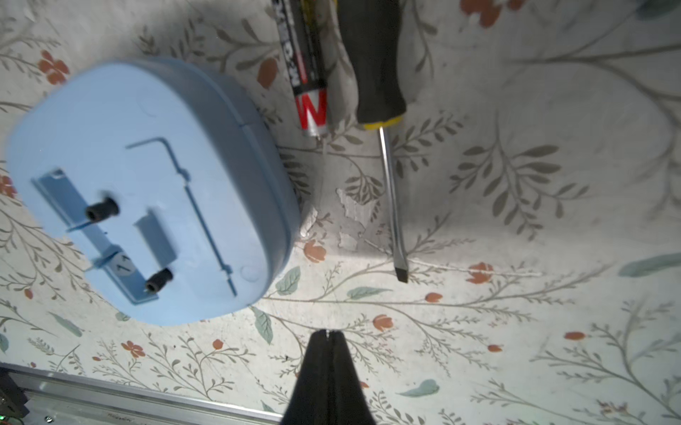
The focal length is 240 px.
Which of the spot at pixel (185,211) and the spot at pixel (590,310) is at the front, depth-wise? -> The spot at pixel (185,211) is in front.
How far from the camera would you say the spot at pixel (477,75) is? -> 3 in or so.
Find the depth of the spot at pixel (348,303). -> I'd say 5 in.
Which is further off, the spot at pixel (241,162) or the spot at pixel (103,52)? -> The spot at pixel (103,52), by depth.
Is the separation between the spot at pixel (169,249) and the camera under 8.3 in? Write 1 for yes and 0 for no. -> 1
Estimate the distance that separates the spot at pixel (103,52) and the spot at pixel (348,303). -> Around 6 in.
